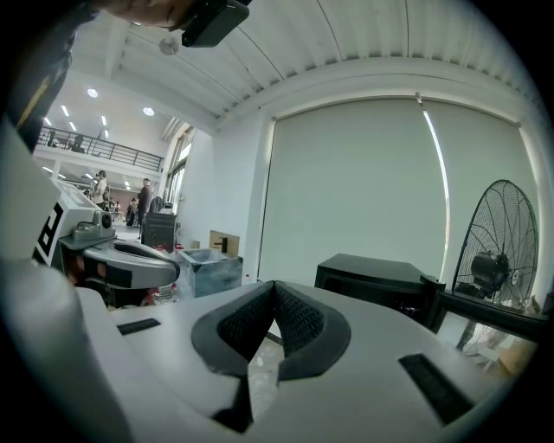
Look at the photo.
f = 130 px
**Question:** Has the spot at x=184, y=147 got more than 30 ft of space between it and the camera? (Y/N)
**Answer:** N.

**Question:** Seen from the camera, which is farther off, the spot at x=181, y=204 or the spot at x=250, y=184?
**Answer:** The spot at x=181, y=204.

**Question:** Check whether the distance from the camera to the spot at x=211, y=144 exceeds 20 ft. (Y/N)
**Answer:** N.

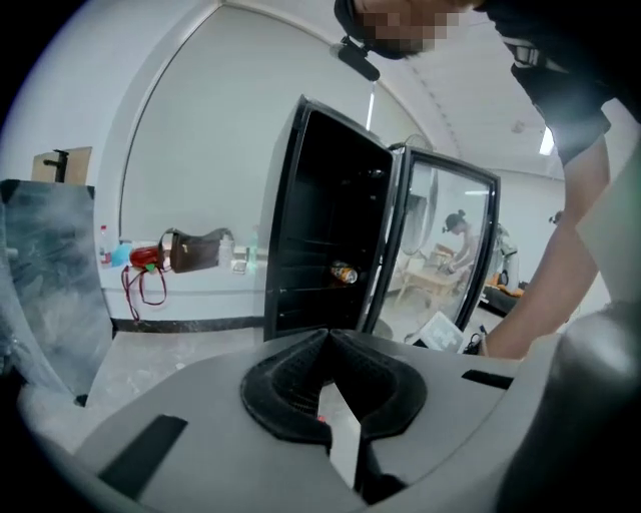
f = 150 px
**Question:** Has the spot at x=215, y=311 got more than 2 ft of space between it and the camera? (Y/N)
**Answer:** Y.

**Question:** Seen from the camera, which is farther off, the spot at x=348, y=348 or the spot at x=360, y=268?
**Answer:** The spot at x=360, y=268.

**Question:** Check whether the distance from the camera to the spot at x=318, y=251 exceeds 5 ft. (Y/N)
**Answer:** N.

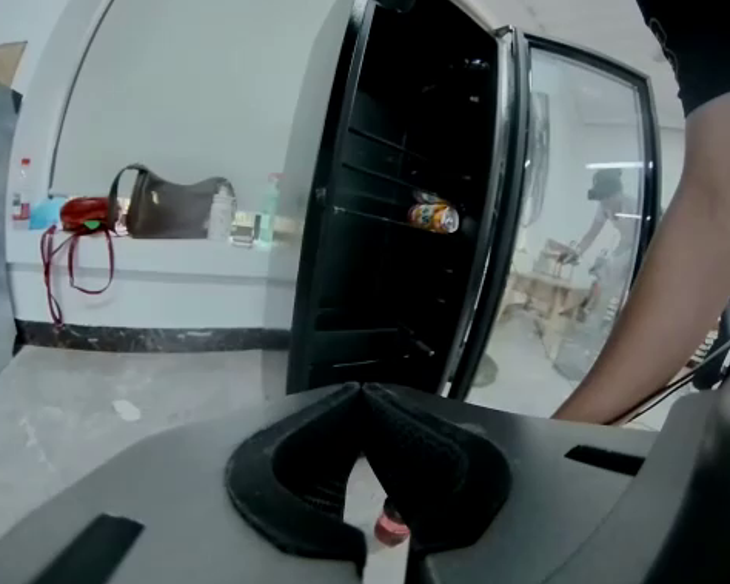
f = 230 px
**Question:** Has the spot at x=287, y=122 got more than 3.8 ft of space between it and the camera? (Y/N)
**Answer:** N.

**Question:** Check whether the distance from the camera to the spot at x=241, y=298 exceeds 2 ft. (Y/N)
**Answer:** Y.

